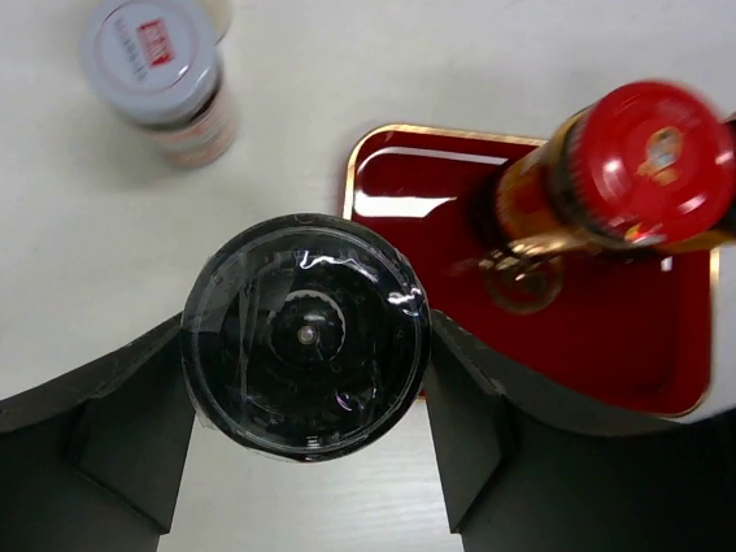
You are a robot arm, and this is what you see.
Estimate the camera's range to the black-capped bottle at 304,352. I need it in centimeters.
Roughly 12.4 centimeters.
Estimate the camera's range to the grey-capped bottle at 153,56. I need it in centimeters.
Roughly 22.9 centimeters.
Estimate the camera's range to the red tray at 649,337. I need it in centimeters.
Roughly 32.9 centimeters.
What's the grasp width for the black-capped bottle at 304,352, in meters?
Roughly 0.061 meters.
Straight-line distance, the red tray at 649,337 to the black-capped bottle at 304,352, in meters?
Roughly 0.300 meters.
